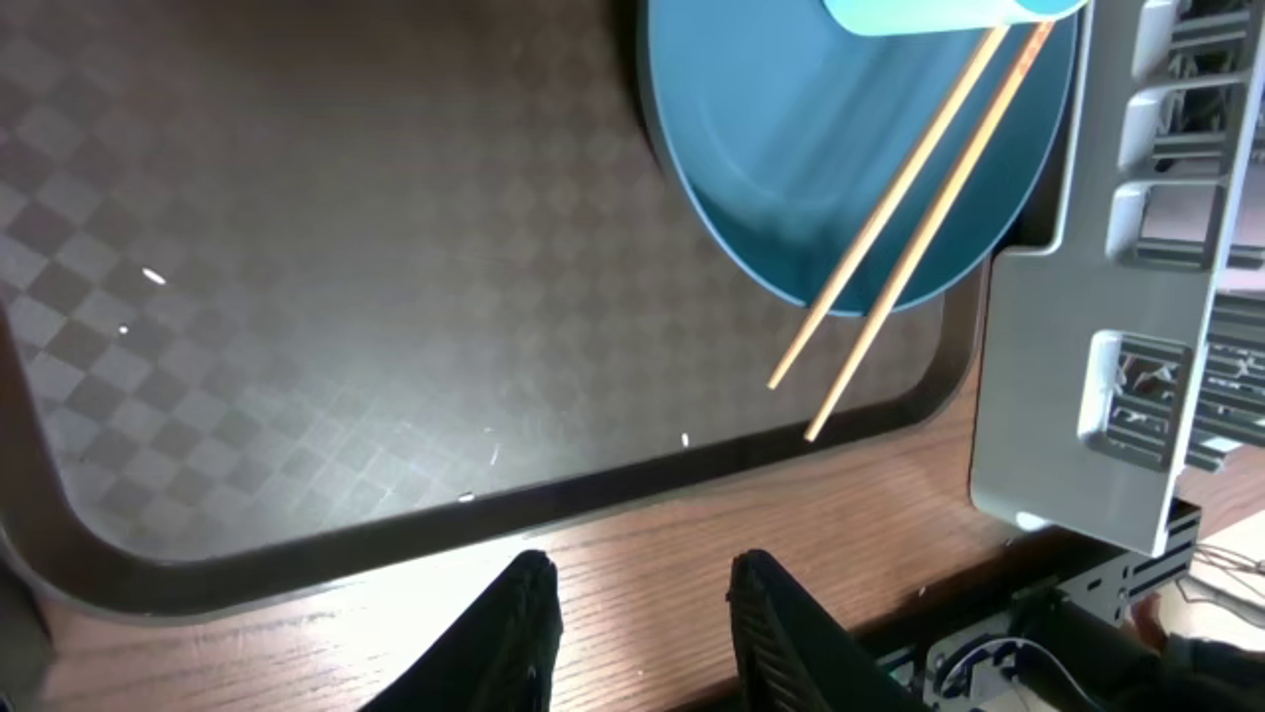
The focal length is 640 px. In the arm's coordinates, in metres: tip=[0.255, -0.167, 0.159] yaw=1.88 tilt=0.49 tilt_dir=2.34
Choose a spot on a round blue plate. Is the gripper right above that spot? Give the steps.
Round blue plate: at (793, 105)
Where the gripper would land: (444, 347)
Offset right in the picture ≈ 0.149 m
Offset up in the picture ≈ 0.093 m
Picture right, in the arm's axes = (cos(yaw), sin(yaw)) = (cos(1.88), sin(1.88)) = (-0.304, 0.953)
Picture up, in the arm's axes = (-sin(yaw), cos(yaw)) = (-0.953, -0.304)
Move = offset right · picture right + offset up · picture up = 0.149 · (-0.304, 0.953) + 0.093 · (-0.953, -0.304) = (-0.134, 0.114) m
New position = tip + move = (0.255, -0.167) + (-0.134, 0.114) = (0.121, -0.053) m
Length of the move = √((-0.134)² + 0.114²) = 0.176 m
Lined up (within 0.02 m)? 0.176 ≥ 0.02, so no
